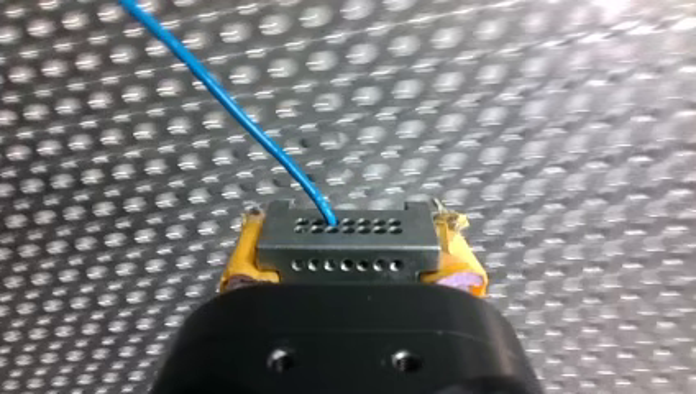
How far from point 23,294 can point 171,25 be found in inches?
8.90

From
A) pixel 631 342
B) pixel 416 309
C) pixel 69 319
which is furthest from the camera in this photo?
pixel 69 319

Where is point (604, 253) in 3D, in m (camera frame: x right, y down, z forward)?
(0.151, 0.025, 0.294)

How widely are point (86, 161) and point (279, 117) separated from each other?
129 mm

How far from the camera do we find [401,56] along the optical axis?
267 millimetres

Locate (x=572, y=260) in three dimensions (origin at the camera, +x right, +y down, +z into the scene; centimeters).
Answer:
(13.3, 3.0, 29.8)

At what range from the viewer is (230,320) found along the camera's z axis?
82 mm

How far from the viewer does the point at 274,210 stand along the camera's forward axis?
12.5cm

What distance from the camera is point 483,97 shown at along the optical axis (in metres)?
0.269

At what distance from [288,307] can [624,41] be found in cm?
24.6

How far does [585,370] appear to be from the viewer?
0.325 meters

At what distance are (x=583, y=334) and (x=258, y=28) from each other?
0.270 m

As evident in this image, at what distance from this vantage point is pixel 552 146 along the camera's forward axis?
0.901ft

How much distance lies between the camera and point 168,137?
0.979 feet

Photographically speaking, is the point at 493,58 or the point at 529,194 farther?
the point at 529,194

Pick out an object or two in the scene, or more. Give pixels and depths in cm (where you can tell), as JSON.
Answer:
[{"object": "grey connector", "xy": [345, 247], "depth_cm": 11.2}, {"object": "blue cable", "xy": [247, 123]}]

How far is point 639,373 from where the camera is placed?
0.321m

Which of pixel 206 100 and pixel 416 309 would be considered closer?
pixel 416 309
